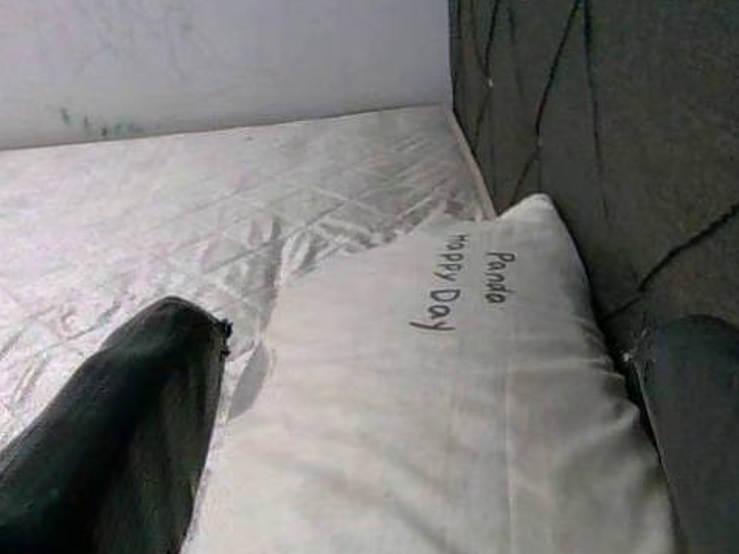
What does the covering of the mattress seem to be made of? It seems to be made of a shiny, quilted fabric.
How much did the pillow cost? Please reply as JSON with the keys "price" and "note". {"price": null, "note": "The photo doesn't show what the pillow cost."}
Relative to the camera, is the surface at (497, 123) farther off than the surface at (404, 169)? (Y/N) N
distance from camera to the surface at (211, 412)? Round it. about 4 in
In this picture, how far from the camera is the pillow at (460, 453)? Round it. about 13 in
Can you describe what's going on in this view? A white pillow with printed lettering lies on a pale, quilted-looking mattress, with two dark gripper fingers on either side of it. A dark grey panel with line patterns stands on the right, and a plain light wall with a few greenish marks is at the back.
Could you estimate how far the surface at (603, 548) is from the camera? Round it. about 11 in
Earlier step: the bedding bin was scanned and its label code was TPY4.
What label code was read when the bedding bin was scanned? The code was TPY4.
